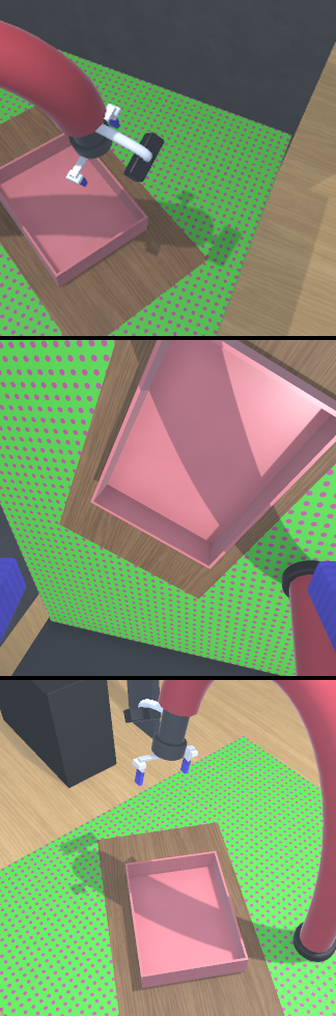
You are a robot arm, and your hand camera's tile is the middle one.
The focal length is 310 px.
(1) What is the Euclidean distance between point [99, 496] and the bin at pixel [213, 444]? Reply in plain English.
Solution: My estimate is 7.6 in.
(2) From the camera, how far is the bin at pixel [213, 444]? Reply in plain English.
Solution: 16.6 in.
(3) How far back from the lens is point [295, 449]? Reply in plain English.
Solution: 15.7 in, roughly.
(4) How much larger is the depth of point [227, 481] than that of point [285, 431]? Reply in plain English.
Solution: Point [227, 481] is 2.4 in farther back.
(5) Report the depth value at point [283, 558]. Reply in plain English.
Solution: Maybe 20.1 in.
